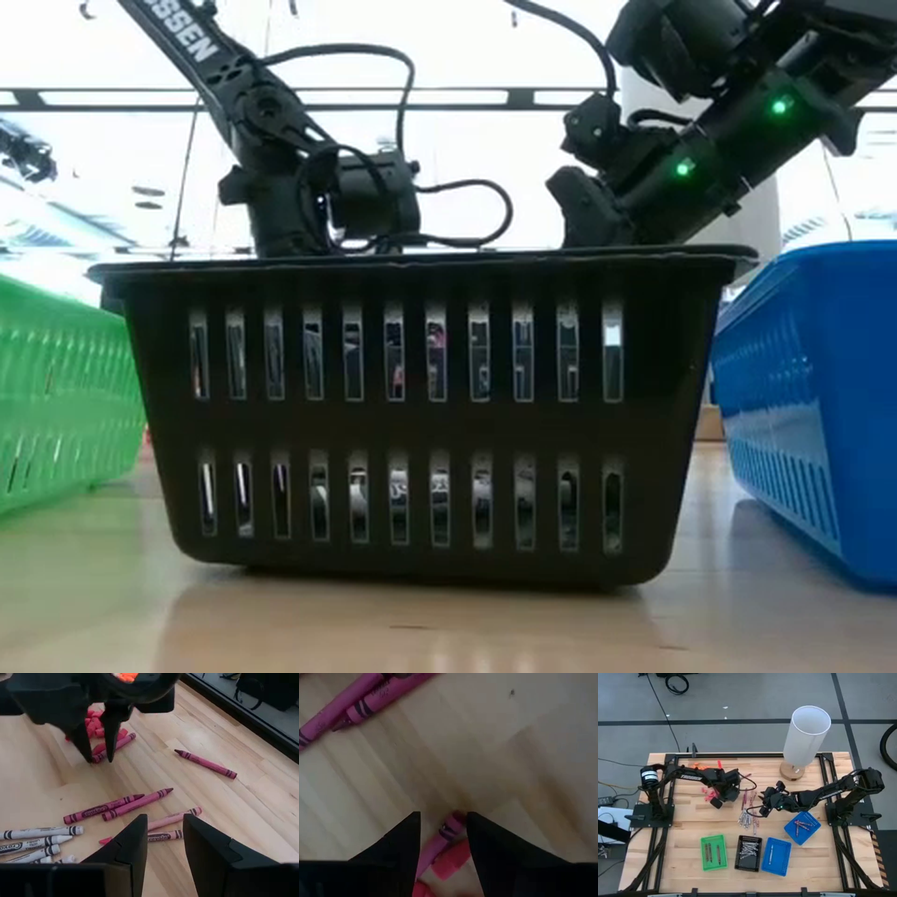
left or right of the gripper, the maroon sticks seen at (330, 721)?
left
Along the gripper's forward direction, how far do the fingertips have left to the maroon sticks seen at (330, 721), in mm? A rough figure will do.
~15 millimeters
